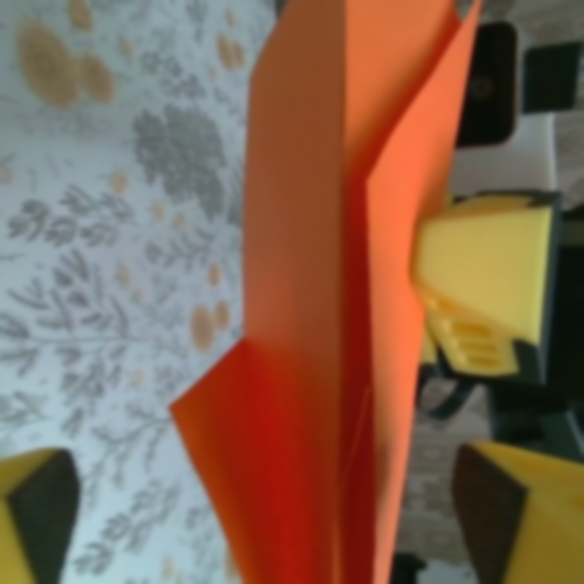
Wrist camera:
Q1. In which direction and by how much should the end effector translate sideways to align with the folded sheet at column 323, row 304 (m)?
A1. 0.013 right

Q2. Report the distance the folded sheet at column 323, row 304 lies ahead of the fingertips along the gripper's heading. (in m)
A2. 0.019

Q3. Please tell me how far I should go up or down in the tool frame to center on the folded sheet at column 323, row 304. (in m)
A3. 0.026 up

